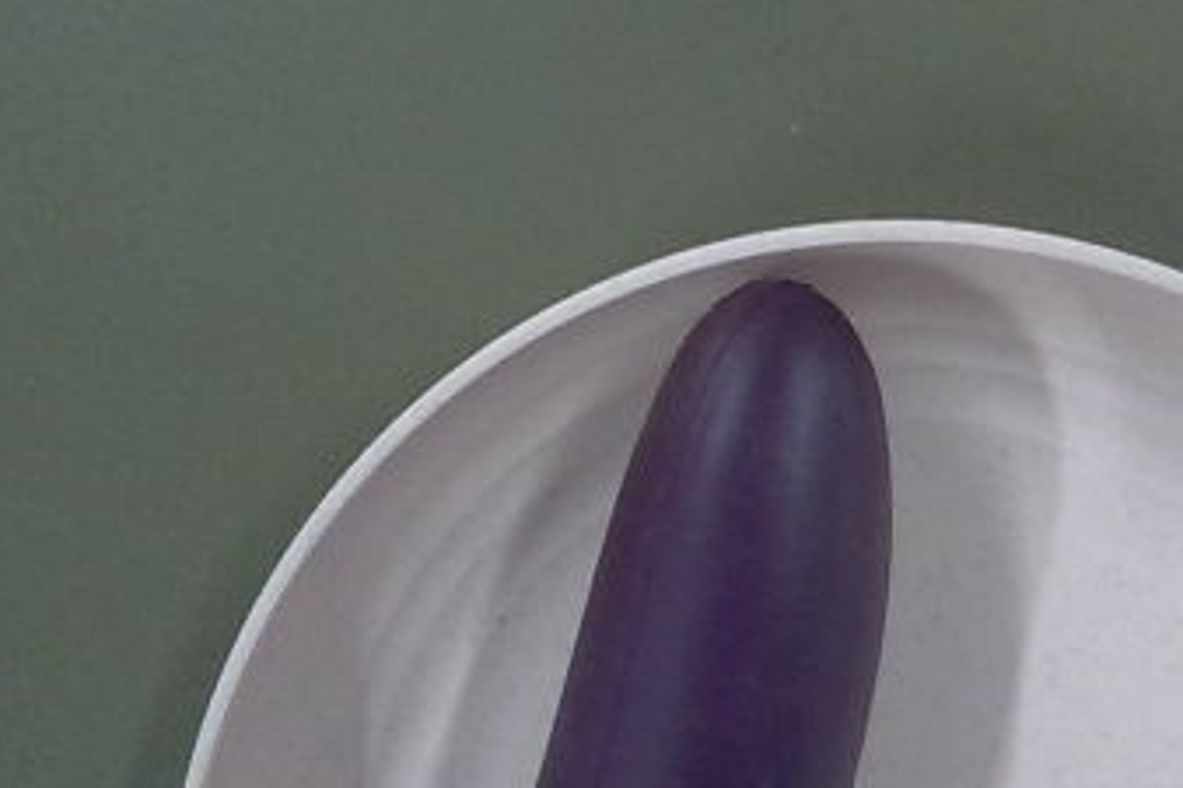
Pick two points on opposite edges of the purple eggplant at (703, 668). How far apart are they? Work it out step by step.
Physical size ~ 3.7 cm
Edges: (584, 632), (865, 718)
Size in the image = sqrt((865 - 584)**2 + (718 - 632)**2) = 294 px
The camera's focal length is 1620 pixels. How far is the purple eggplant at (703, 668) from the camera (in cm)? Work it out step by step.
Depth = focal length * physical size / size in the image = 1620 * 3.7 / 294 = 20.4 cm
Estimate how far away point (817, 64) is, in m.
0.25
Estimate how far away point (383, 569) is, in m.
0.23
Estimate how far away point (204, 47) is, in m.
0.26
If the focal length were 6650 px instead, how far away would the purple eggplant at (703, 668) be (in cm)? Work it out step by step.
Depth = focal length * physical size / size in the image = 6650 * 3.7 / 294 = 83.7 cm
